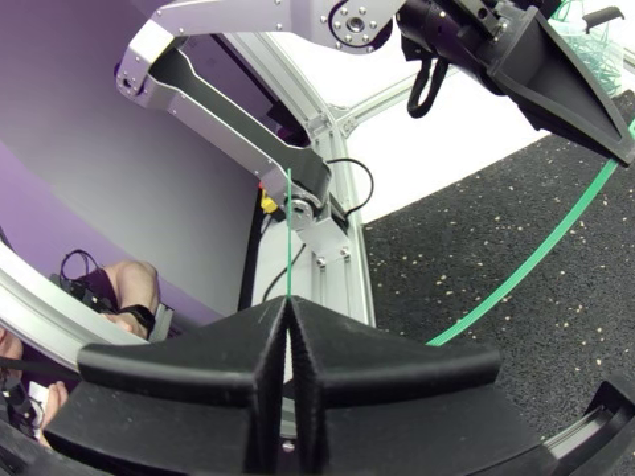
So how far away from us is pixel (94, 243) in this picture? (Unit: m) Round it. 1.01 m
Measure how much further back pixel (154, 132) is relative to pixel (281, 253). (Unit: m) Round it. 0.82 m
Which has more distance from the camera: pixel (431, 146) or pixel (66, 131)? Pixel (66, 131)
